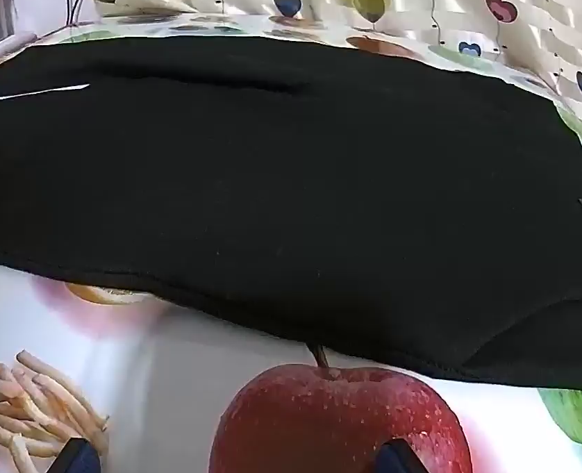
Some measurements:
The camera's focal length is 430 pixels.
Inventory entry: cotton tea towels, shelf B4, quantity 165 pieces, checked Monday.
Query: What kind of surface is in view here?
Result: A white, food-print table cover
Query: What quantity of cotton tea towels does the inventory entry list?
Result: The entry lists 165 pieces.
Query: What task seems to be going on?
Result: The gripper seems to be about to handle or fold a piece of black fabric.
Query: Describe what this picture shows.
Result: A large piece of black fabric lies spread over a white cover printed with a red apple and other food, with a cream patterned cloth with hearts and balloons behind it.
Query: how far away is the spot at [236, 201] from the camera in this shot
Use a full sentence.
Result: The spot at [236, 201] is at a depth of 18.7 centimetres.
